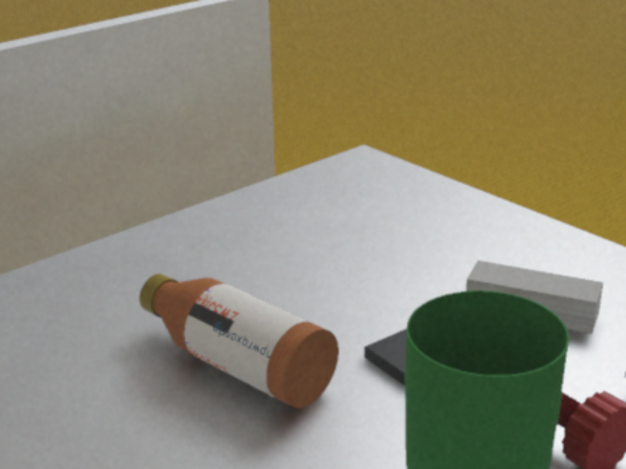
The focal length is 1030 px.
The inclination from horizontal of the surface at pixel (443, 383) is 90 degrees.
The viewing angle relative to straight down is 63 degrees.
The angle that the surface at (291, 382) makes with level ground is 90 degrees.
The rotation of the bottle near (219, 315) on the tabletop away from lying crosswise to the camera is 41 degrees.
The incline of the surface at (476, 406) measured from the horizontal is 90 degrees.
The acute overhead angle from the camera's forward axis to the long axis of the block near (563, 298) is 67 degrees.
